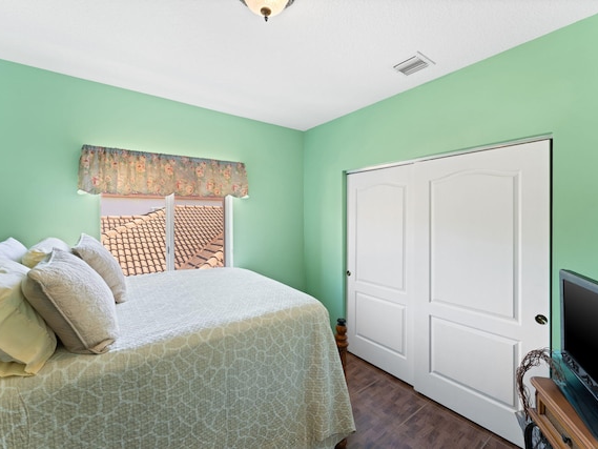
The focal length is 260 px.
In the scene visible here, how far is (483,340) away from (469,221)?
837mm

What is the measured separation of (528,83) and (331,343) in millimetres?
2005

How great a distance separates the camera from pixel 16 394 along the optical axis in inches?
34.6

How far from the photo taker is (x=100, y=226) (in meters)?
2.30

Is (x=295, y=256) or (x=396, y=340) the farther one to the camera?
(x=295, y=256)

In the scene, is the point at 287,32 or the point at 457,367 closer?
the point at 287,32

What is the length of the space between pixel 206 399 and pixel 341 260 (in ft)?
6.40

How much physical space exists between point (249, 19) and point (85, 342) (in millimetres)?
1750

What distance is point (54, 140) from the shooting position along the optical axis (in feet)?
6.85

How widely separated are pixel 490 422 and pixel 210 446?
1.82m

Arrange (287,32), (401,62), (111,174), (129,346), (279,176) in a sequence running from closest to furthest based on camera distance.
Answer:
(129,346)
(287,32)
(401,62)
(111,174)
(279,176)

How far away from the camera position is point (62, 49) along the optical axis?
1780 mm

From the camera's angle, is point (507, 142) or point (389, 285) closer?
point (507, 142)

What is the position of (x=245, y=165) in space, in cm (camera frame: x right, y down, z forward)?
(-61, -68, 297)

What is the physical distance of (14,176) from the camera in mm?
1969

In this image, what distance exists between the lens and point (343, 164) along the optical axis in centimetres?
282

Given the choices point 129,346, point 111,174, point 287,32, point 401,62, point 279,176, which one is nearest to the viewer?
point 129,346

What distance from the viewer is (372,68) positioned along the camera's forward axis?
6.23ft

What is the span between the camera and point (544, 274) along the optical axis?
1.50 m

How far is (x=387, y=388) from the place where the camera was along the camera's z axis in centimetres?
220

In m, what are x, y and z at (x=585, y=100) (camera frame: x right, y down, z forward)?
(1.56, -0.67, 1.34)

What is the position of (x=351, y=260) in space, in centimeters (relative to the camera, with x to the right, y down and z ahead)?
(58, 39, 280)

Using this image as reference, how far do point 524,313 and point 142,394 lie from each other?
2119 millimetres
